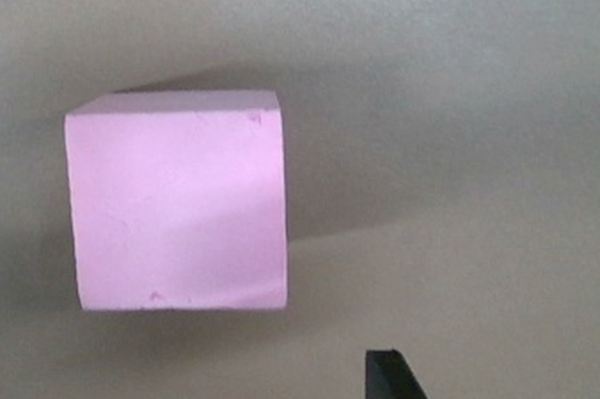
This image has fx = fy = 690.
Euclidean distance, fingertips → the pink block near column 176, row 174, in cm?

5.6 cm

